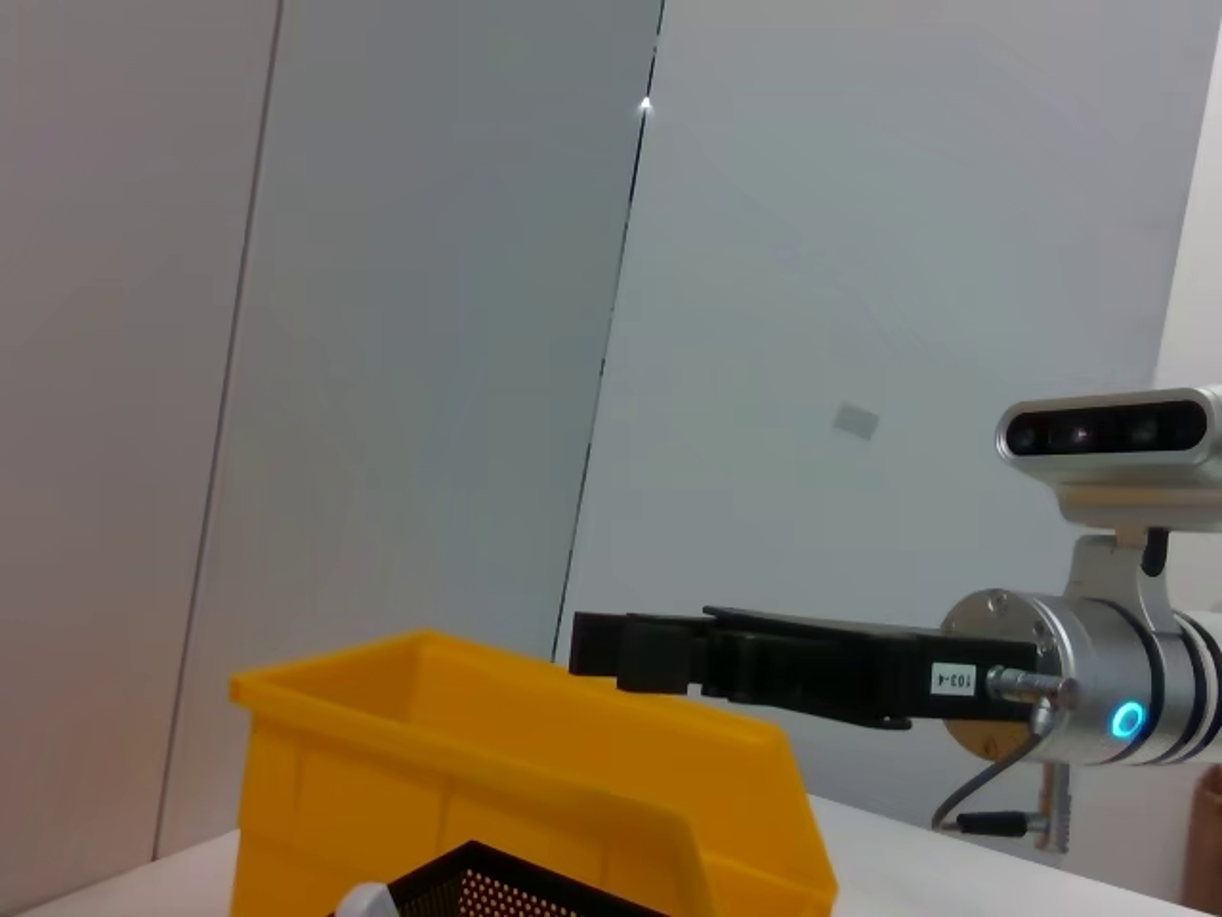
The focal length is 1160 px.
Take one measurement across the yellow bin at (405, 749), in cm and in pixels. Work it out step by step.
Actual span: about 22.4 cm
Opposite edges: (247, 774), (799, 774)
Apparent span = 799 - 247 = 552 px
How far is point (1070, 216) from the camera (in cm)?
84.9
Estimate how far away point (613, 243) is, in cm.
90.0
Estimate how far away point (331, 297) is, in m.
0.592
